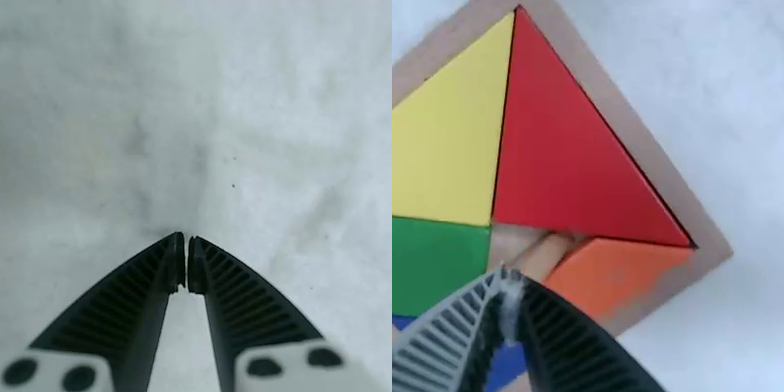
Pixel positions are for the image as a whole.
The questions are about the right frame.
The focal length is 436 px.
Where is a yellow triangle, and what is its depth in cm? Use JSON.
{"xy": [416, 147], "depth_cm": 14.5}
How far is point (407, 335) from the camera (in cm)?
9.5
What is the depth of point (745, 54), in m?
0.148
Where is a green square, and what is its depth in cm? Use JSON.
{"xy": [431, 263], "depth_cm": 15.2}
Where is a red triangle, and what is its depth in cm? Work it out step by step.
Location: (561, 157)
Edge pixels: (494, 208), (607, 125)
Apparent span = sqrt((607 - 494)^2 + (208 - 125)^2) = 140 px
True span ≈ 4.7 cm
Depth = focal length * true span / apparent span = 436 * 4.7 / 140 = 14.6 cm
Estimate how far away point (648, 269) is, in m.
0.154
